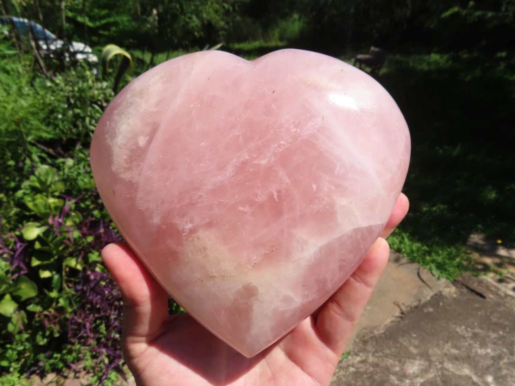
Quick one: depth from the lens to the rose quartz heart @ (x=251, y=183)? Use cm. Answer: about 28.4 cm
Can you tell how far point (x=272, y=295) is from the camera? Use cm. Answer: about 28.5 cm
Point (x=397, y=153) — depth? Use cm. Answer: about 29.6 cm
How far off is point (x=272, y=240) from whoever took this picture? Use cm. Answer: about 28.3 cm
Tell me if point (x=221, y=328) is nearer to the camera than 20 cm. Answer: no
